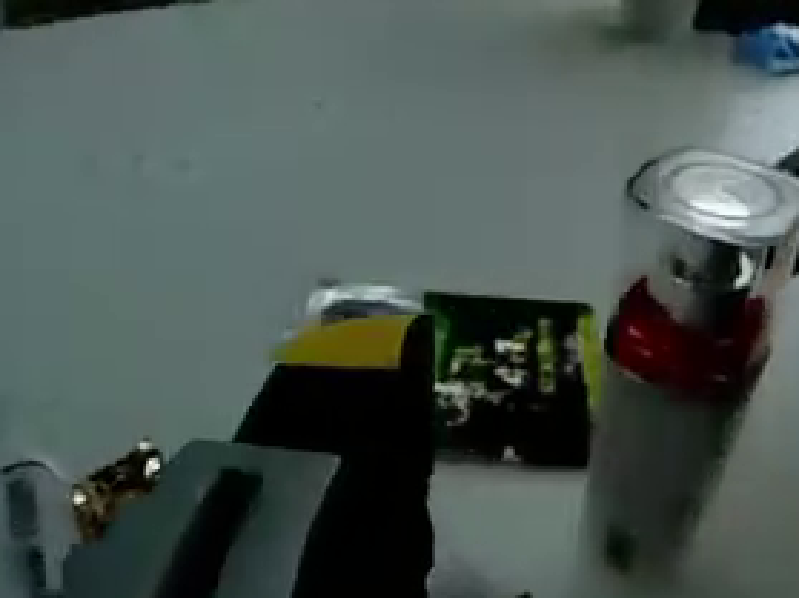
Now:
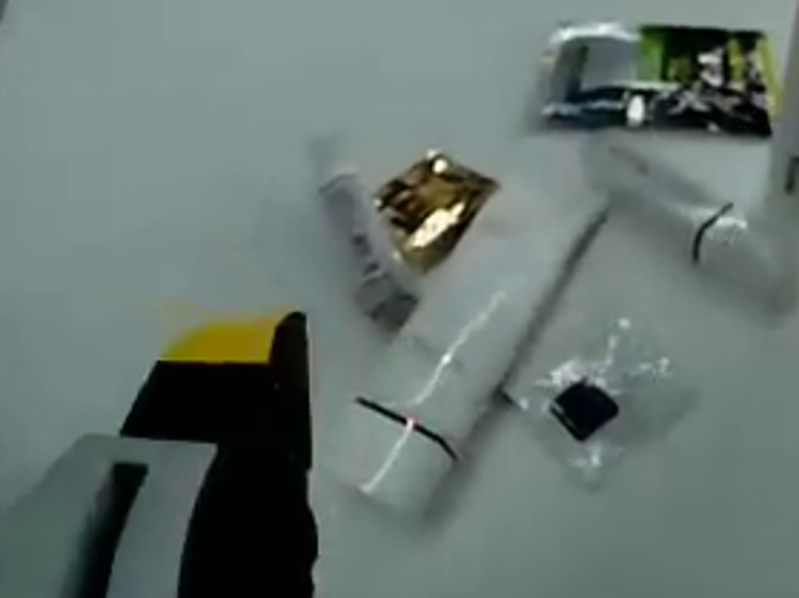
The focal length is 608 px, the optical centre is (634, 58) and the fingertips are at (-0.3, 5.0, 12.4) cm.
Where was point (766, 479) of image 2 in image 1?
out of view
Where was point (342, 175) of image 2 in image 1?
[29, 461]
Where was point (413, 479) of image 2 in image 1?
out of view
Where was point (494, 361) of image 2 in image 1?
out of view
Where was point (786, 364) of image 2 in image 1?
out of view
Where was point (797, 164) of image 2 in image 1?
[625, 540]
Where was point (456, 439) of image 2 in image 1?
out of view
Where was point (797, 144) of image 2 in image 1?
[622, 511]
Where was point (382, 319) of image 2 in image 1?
out of view
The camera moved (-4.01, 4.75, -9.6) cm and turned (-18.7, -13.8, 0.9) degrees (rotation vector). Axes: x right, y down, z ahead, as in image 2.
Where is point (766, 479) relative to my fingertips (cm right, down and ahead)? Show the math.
In image 1: out of view, so can't triangulate
Depth ≈ 18.9 cm
Right of the camera ≈ 5.1 cm
Down from the camera ≈ 16.2 cm
From the fingertips = (right, down, depth) - fingertips = (5.1, 16.2, 18.9) - (-0.3, 5.0, 12.4) = (5.4, 11.2, 6.5) cm
If I closed now, would that point be between the fingertips? no
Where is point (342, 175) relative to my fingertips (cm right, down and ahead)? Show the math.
In image 1: (29, 461)
Lens distortion: too large to triangulate
Depth ≈ 28.2 cm
Right of the camera ≈ -15.0 cm
Down from the camera ≈ 6.0 cm
From the fingertips = (right, down, depth) - fingertips = (-15.0, 6.0, 28.2) - (-0.3, 5.0, 12.4) = (-14.7, 1.0, 15.8) cm
If I closed now, would that point be between the fingertips? no
